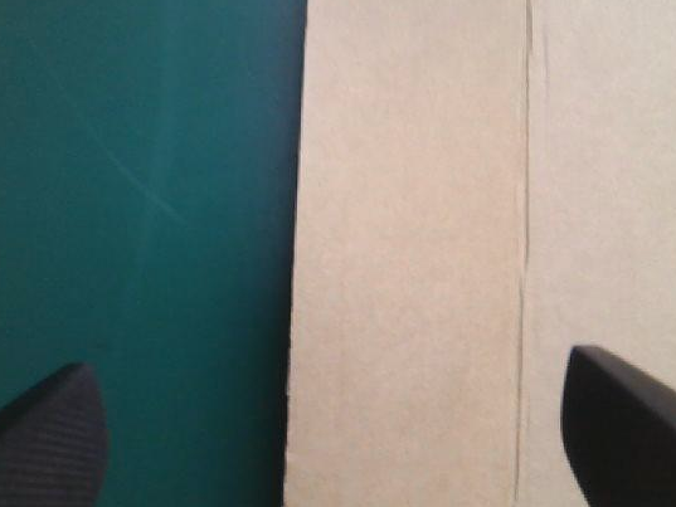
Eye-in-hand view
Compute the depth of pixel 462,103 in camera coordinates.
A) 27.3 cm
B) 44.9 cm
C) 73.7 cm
A) 27.3 cm

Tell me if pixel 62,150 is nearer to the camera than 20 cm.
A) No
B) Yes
A) No

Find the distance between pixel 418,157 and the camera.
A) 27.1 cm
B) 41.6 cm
A) 27.1 cm

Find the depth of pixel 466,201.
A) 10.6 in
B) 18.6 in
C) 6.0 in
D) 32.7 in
A) 10.6 in

